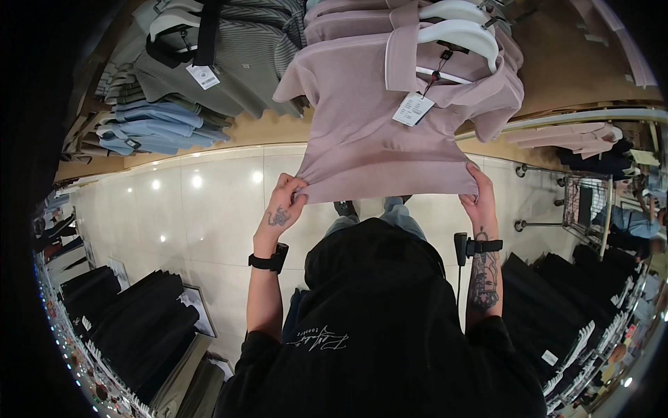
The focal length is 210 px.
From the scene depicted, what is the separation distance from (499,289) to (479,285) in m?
0.047

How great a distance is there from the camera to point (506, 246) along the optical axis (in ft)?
5.572

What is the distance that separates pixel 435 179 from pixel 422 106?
16.5 centimetres

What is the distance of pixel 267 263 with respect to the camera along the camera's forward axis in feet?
1.277

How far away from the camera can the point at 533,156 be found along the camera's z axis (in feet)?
4.421

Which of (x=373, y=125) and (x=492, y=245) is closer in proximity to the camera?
(x=492, y=245)

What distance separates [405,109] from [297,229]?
3.661 ft

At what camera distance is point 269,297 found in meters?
0.370

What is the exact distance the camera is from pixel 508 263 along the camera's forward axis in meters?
1.721

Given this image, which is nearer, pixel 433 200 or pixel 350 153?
pixel 350 153

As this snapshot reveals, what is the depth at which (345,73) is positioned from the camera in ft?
0.929

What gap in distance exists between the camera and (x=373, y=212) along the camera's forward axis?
1430mm

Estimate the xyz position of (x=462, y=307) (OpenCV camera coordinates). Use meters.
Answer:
(0.245, 0.214, 0.426)

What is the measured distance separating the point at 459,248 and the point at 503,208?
5.305 feet

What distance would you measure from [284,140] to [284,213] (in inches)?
44.63

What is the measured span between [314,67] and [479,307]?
1.794 feet

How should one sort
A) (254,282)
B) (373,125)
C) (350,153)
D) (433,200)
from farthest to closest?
(433,200) → (350,153) → (373,125) → (254,282)

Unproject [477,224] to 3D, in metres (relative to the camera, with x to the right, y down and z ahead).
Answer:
(0.261, 0.018, 0.414)

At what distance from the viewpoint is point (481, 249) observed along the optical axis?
0.398 metres

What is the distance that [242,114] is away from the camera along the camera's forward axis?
1.122 meters

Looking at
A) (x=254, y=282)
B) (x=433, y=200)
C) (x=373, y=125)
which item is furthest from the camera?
(x=433, y=200)

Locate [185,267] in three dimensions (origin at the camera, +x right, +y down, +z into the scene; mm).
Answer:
(-1531, 449, 1392)

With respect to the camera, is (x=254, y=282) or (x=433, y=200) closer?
(x=254, y=282)
